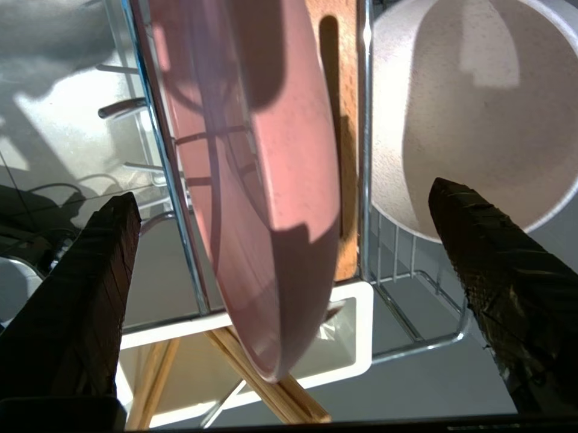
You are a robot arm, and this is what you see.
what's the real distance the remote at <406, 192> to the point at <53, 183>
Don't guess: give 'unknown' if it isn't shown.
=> unknown
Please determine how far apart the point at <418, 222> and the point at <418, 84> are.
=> about 7.5 cm
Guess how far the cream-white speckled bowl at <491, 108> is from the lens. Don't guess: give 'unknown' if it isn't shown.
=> about 20.2 cm
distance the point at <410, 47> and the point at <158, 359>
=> about 23.1 cm
